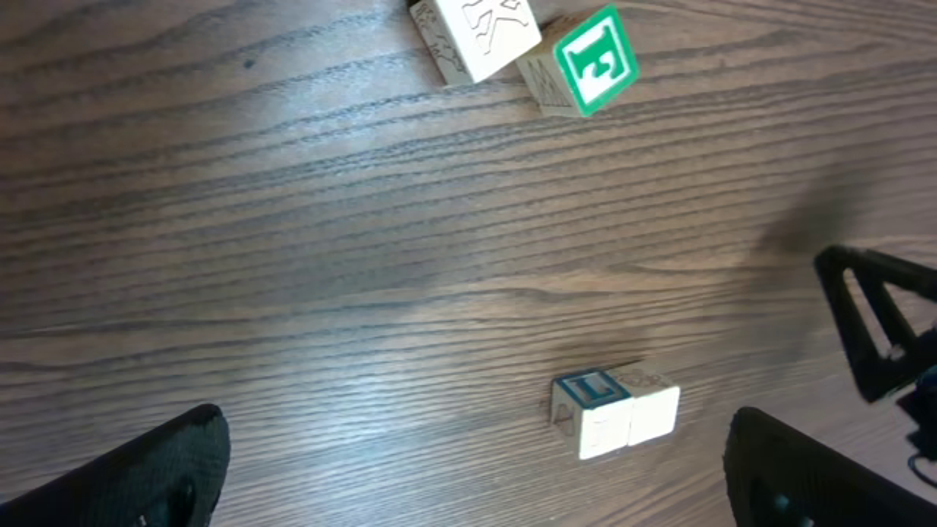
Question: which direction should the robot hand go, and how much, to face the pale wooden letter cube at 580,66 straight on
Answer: right: 1.6in, up: 2.4in

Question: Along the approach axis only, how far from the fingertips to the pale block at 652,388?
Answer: 4.9in

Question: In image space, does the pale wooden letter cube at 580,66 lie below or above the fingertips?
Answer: above

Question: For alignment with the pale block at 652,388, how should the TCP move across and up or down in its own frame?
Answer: right: 3.8in, down: 3.8in

